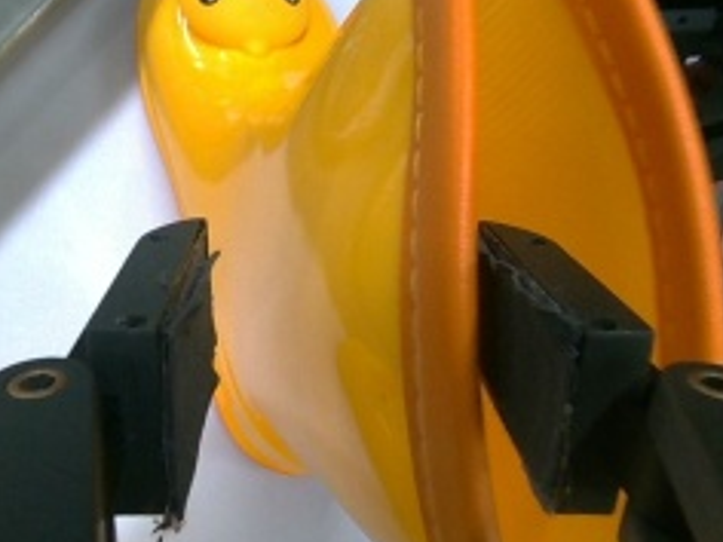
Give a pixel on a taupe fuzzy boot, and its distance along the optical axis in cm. I can't spot any taupe fuzzy boot.
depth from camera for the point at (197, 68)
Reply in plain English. It's roughly 23.4 centimetres from the lens.
